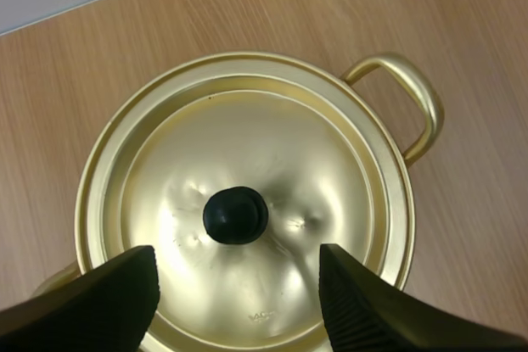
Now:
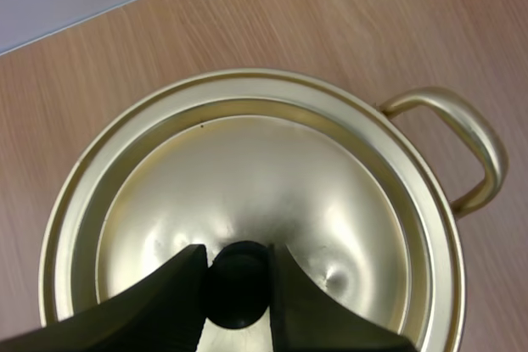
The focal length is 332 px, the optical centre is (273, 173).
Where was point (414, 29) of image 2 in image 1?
[390, 17]
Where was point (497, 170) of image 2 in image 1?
[434, 118]
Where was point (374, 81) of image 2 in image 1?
[353, 62]
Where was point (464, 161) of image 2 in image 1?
hidden
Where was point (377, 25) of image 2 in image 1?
[357, 12]
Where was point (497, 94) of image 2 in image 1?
[460, 76]
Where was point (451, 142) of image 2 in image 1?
[417, 117]
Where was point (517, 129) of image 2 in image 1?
[475, 107]
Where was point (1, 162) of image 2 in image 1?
[16, 124]
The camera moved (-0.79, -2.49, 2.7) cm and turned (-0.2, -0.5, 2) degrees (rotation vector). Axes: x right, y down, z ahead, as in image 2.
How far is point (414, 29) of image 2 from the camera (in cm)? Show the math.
In image 1: (390, 17)
Lens distortion: small
With the camera's turn undone = (390, 17) rotated by (0.2, 0.5, -2) degrees = (388, 11)
Parallax in x = 388 − 414 = -26 px
Pixels from centre = 388 − 273 = 115 px
Depth = (focal length × move right − pixels from centre × move ahead) ÷ parallax = (332 × (-0.79) − 115 × 2.7) ÷ (-26) = (-262.28 − 310.5) ÷ (-26) = -572.78 ÷ (-26) = 22.0 cm
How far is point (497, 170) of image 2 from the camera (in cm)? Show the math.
In image 1: (434, 118)
Lens distortion: small
With the camera's turn undone = (434, 118) rotated by (0.2, 0.5, -2) degrees = (436, 111)
Parallax in x = 436 − 497 = -61 px
Pixels from centre = 436 − 273 = 163 px
Depth = (focal length × move right − pixels from centre × move ahead) ÷ parallax = (332 × (-0.79) − 163 × 2.7) ÷ (-61) = (-262.28 − 440.1) ÷ (-61) = -702.38 ÷ (-61) = 11.5 cm
